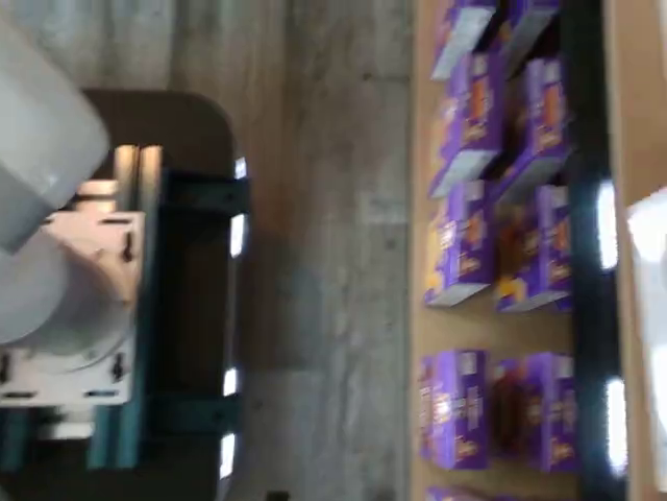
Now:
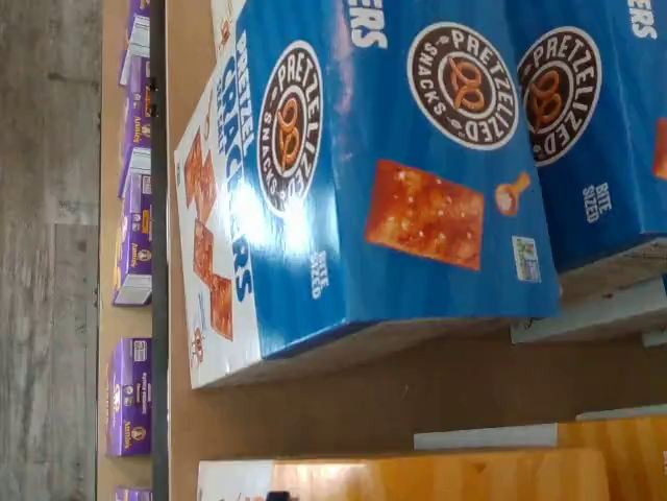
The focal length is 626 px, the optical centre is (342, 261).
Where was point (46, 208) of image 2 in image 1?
[359, 208]
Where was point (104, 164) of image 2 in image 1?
[415, 164]
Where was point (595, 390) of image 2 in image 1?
out of view
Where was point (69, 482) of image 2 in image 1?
[381, 476]
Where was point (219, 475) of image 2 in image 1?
out of view
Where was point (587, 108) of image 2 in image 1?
out of view
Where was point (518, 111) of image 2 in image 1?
out of view
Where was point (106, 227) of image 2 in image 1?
[417, 227]
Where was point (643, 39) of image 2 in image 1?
out of view
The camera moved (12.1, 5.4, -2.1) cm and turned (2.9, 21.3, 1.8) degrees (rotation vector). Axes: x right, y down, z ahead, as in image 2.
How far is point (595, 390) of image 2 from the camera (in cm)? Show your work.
Same point in image 1: out of view, so can't triangulate
Depth by eye ≈ 45.5 cm
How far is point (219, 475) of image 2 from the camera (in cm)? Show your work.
Same point in image 1: out of view, so can't triangulate
Depth by eye ≈ 28.6 cm
